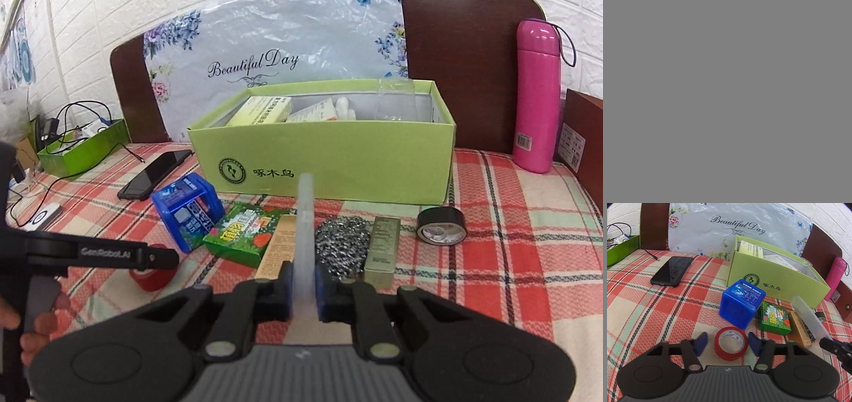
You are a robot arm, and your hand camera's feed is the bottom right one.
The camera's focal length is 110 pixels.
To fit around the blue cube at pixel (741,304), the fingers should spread 53mm.
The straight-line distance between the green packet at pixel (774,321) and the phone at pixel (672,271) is 250mm.
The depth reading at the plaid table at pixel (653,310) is 170mm.
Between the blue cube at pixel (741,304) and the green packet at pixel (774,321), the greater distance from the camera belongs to the green packet.
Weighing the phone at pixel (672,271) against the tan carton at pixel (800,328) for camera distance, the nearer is the tan carton.
